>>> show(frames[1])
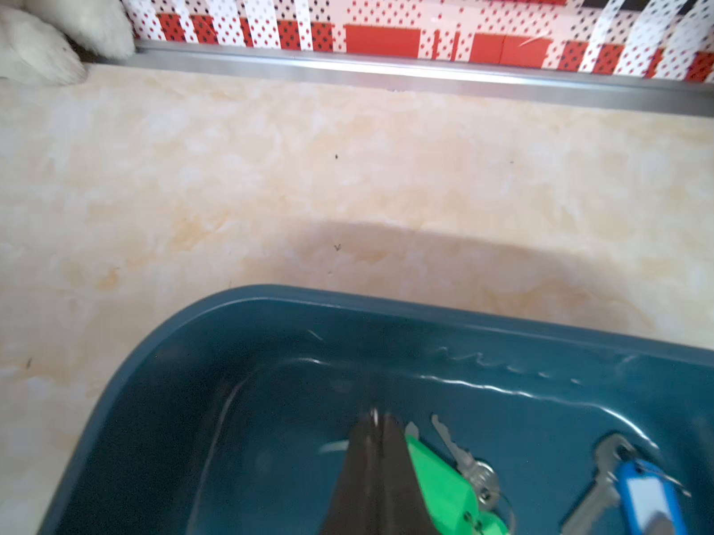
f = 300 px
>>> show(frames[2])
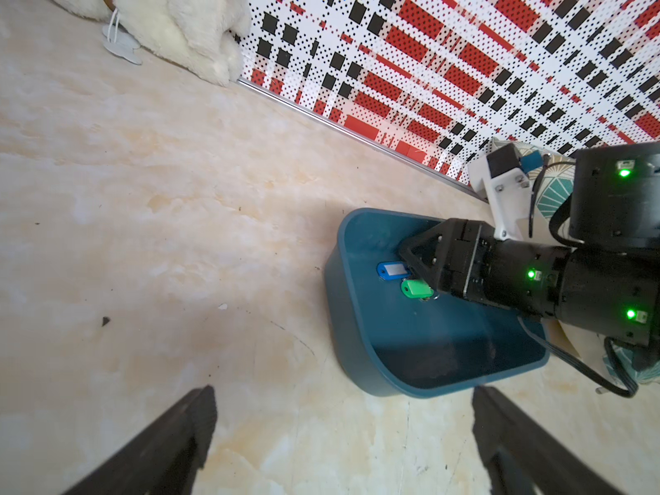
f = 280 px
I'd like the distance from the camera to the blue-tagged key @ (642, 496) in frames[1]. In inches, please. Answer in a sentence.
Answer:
The distance from the camera to the blue-tagged key @ (642, 496) in frames[1] is 5.1 in.
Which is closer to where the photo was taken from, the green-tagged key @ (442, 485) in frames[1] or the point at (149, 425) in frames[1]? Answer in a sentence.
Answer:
The nearer to the camera, of the green-tagged key @ (442, 485) in frames[1] and the point at (149, 425) in frames[1], is the point at (149, 425) in frames[1].
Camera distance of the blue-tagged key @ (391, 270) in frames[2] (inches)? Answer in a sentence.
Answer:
Measured from the camera, the blue-tagged key @ (391, 270) in frames[2] is 12.9 in away.
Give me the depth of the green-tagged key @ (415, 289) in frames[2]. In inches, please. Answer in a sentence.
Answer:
In camera coordinates, the green-tagged key @ (415, 289) in frames[2] has a depth of 12.8 in.
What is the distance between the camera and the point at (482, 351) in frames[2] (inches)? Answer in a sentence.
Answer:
Relative to the camera, the point at (482, 351) in frames[2] sits at a depth of 13.0 in.
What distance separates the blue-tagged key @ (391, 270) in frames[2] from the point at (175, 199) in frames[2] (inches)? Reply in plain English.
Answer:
Straight-line distance, the blue-tagged key @ (391, 270) in frames[2] to the point at (175, 199) in frames[2]: 9.3 in.
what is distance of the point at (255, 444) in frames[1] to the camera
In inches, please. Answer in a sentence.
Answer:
The point at (255, 444) in frames[1] lies at roughly 5.9 in from the camera.
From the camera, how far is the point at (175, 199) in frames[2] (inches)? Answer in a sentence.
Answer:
The range from the camera to the point at (175, 199) in frames[2] is 10.7 in.
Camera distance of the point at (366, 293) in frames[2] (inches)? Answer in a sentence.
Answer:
Seen from the camera, the point at (366, 293) in frames[2] lies at a depth of 12.0 in.
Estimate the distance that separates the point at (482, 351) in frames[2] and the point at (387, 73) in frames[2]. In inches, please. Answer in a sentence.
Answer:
The distance from the point at (482, 351) in frames[2] to the point at (387, 73) in frames[2] is 16.6 in.
